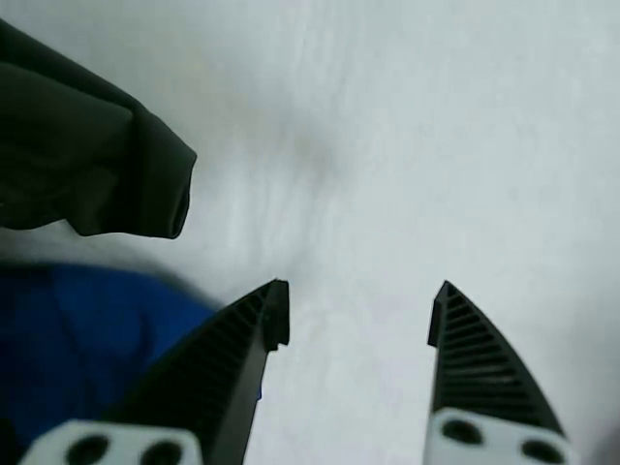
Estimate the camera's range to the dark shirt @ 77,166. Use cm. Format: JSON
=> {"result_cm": 12.3}
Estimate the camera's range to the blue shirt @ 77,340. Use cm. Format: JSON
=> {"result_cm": 14.5}
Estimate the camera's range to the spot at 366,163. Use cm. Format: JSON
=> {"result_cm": 15.7}
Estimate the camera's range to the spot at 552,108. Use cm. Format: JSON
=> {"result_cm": 15.2}
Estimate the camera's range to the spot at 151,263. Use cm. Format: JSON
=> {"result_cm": 16.8}
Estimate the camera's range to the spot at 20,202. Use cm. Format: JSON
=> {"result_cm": 12.2}
